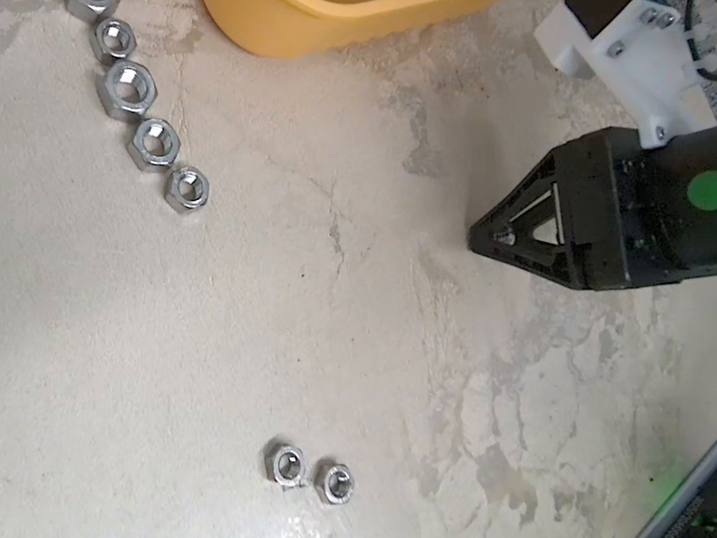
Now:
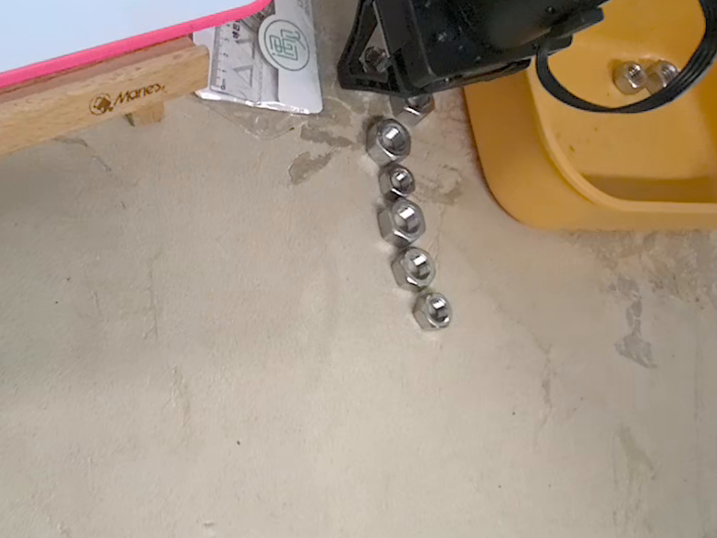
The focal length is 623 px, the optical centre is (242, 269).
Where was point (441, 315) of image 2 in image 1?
[196, 192]
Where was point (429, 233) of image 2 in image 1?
[165, 96]
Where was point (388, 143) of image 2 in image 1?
out of view
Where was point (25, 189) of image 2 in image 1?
out of view
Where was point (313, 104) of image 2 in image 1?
out of view
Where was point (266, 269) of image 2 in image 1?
out of view
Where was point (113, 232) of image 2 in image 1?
out of view
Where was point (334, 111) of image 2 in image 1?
out of view
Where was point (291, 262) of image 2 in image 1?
out of view
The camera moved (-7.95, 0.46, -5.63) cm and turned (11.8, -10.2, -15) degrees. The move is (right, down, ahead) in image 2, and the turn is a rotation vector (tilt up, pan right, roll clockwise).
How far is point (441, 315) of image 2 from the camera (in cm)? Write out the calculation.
Match in image 1: (196, 192)
Lens distortion: small
Corrected for the turn = (196, 192) rotated by (-11.8, 10.2, 15) degrees = (311, 325)
Parallax in x = 311 - 441 = -130 px
Pixels from centre = 311 - 242 = 69 px
Depth = (focal length * move right - pixels from centre * move ahead) / parallax = (623 * (-7.95) - 69 * (-5.63)) / (-130) = (-4952.85 - (-388.47)) / (-130) = -4564.38 / (-130) = 35.1 cm
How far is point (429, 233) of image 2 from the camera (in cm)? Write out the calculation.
Match in image 1: (165, 96)
Lens distortion: small, but non-square pixels can throw off triangulation
Estimated depth: about 36.8 cm
